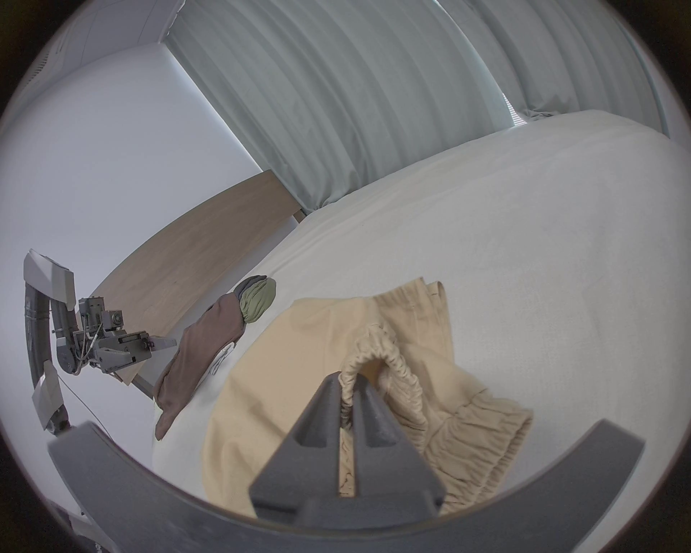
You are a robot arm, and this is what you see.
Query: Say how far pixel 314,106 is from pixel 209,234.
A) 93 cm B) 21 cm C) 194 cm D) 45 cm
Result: A)
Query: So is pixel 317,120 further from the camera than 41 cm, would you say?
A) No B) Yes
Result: B)
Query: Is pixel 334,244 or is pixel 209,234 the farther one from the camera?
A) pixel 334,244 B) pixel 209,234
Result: B)
